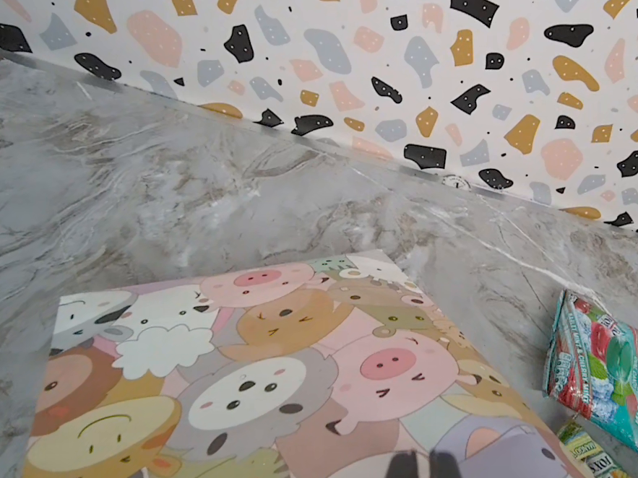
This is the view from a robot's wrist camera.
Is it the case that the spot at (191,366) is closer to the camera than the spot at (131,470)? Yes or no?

no

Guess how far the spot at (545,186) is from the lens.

61.1cm, roughly.

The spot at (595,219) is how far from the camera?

Somewhere near 62.2cm.

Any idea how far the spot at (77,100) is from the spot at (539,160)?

That's roughly 53.9cm.

